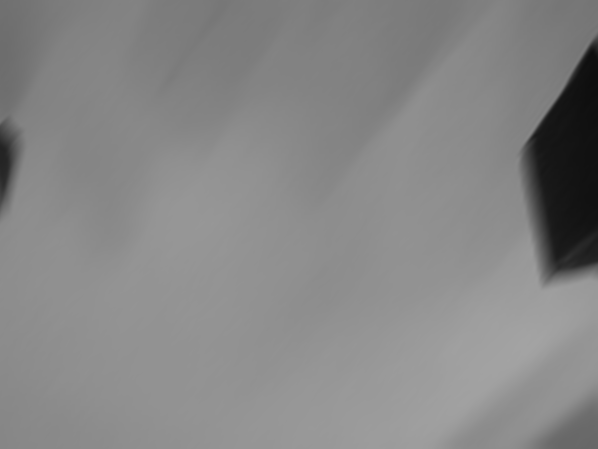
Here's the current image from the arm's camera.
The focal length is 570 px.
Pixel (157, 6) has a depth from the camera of 11.8 cm.
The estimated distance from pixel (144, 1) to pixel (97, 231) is 5.5 cm.
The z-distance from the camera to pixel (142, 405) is 16.6 cm.
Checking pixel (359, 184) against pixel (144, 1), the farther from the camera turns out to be pixel (359, 184).
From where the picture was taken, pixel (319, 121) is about 13.2 cm away.
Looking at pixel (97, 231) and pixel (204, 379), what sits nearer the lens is pixel (97, 231).
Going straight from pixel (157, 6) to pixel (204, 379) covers 10.1 cm.
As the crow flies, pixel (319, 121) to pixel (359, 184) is 1.9 cm.
